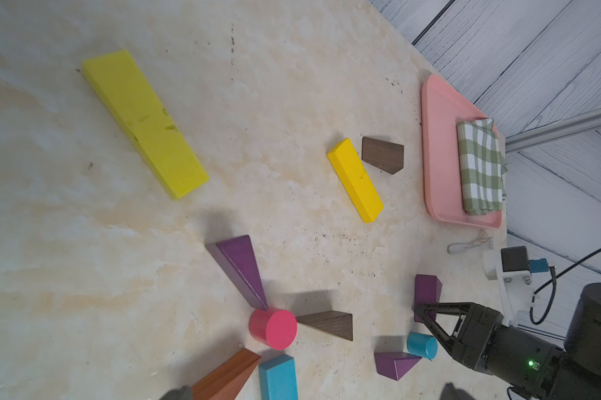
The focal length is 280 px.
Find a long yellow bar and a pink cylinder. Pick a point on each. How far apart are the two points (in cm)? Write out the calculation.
Long yellow bar: pixel (146, 123), depth ≈ 18.2 cm
Pink cylinder: pixel (274, 327), depth ≈ 21.8 cm
Gap across the image ≈ 15.9 cm
Depth gap = 21.8 - 18.2 = 3.6 cm
Straight-line distance = √(gap across the image² + depth gap²) = √(15.9² + 3.6²) = 16.3 cm
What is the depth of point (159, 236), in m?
0.196
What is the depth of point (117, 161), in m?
0.182
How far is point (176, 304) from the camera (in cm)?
20.1
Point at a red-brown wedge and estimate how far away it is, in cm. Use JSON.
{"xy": [228, 385], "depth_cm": 19.4}
